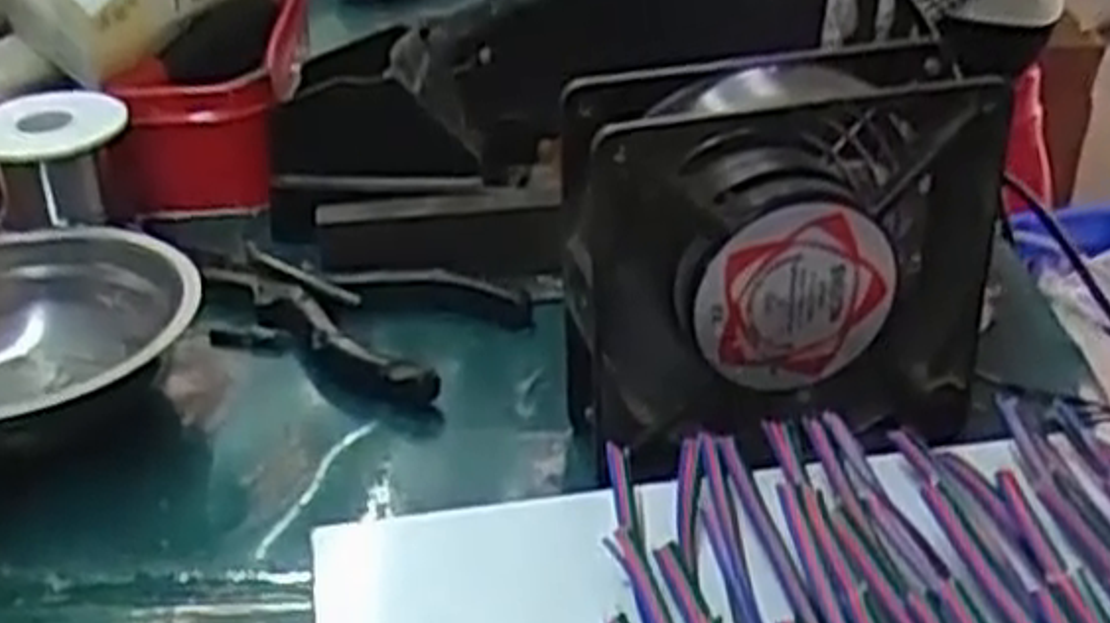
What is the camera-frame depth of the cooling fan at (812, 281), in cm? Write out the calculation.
Edges: (562, 248), (995, 248)
True size across the line of sight ≈ 13.1 cm
Apparent size = 995 − 562 = 433 px
Focal length ≈ 1390 px
Depth = focal length × true size ÷ apparent size = 1390 × 13.1 ÷ 433 = 42.1 cm
